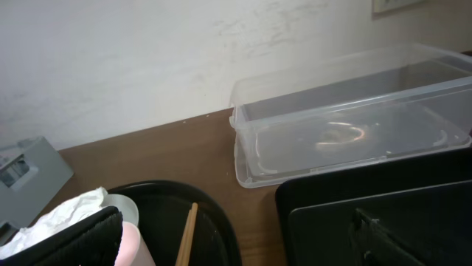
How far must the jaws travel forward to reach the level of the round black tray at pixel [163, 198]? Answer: approx. 22.6cm
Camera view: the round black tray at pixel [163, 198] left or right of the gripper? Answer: left
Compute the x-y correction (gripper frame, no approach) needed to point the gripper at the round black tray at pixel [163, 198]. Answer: 11.2cm left, 18.0cm down
